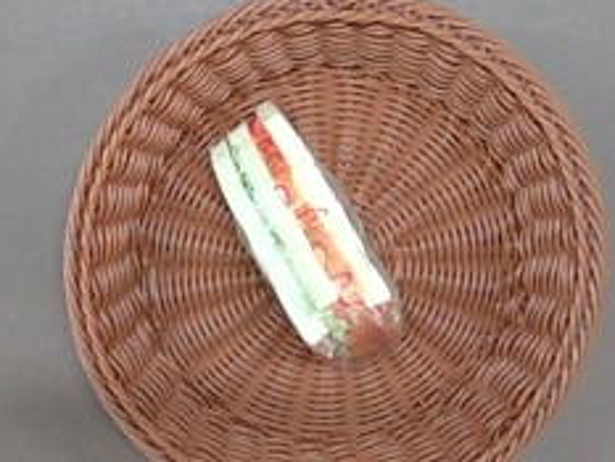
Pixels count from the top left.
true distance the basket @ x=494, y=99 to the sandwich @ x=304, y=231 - 0.135 m.
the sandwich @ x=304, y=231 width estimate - 0.051 m.
